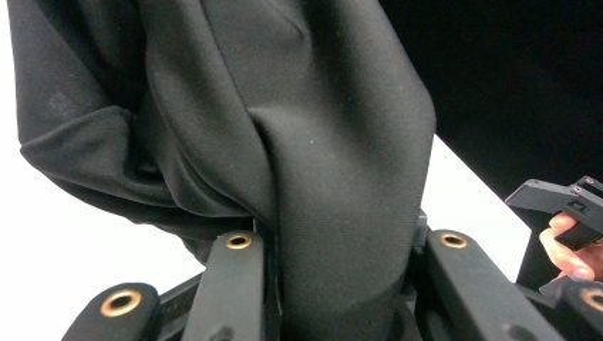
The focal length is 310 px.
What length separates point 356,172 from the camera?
7.1 cm

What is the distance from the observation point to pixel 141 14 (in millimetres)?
79

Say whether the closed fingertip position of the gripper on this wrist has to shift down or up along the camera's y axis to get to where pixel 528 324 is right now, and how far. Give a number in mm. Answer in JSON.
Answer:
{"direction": "down", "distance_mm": 17}

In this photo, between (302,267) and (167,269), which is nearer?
(302,267)

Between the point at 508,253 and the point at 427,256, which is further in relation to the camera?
the point at 508,253

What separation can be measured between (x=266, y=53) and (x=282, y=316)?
65mm

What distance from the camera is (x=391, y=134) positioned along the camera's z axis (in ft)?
0.23

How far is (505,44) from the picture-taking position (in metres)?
0.78

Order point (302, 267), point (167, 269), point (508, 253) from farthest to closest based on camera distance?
point (508, 253) → point (167, 269) → point (302, 267)

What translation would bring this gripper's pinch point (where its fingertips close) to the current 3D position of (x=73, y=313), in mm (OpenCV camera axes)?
(-140, 74, 62)

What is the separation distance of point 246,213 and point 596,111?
0.96 meters

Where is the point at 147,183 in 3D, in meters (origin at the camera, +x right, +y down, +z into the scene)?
(-0.047, 0.004, 0.093)

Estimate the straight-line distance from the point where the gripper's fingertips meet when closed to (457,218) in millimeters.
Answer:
335

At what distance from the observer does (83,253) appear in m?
0.19

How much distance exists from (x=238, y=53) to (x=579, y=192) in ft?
0.91

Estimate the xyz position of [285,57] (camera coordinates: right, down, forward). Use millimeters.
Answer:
(-4, -30, 82)

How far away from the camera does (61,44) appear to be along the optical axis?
0.08m

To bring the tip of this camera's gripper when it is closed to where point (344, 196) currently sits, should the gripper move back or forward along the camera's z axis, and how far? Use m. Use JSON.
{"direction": "back", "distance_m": 0.045}

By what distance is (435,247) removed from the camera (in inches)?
2.69

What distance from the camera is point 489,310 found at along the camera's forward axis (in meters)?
0.05

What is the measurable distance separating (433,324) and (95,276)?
0.20 metres

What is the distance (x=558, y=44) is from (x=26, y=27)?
0.96 meters

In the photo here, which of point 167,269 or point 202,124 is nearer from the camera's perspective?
point 202,124

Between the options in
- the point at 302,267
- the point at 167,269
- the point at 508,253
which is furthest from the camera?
the point at 508,253

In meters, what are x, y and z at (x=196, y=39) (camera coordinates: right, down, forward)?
(-0.025, -0.031, 0.073)

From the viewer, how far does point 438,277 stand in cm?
6.3
